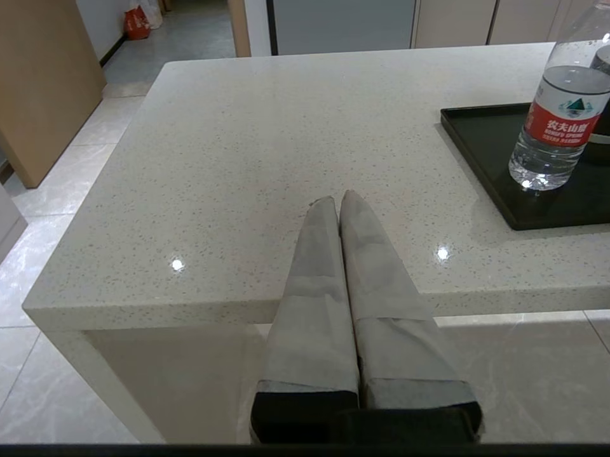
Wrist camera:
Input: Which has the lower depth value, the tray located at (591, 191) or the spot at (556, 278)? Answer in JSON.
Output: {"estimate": "spot at (556, 278)"}
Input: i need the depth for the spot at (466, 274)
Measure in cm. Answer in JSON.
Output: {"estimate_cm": 37.9}
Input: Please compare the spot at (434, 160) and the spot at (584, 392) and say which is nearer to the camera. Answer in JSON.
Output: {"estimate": "spot at (434, 160)"}
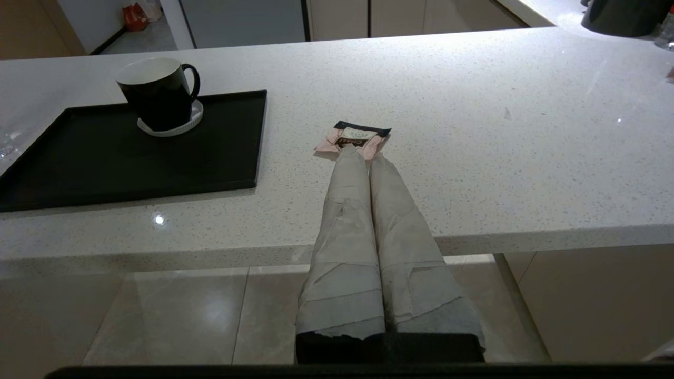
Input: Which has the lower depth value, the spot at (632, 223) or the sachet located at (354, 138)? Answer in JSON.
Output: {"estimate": "spot at (632, 223)"}
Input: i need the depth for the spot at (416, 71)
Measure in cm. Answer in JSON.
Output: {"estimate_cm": 63.8}
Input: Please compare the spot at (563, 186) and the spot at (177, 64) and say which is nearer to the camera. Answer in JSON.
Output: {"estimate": "spot at (563, 186)"}
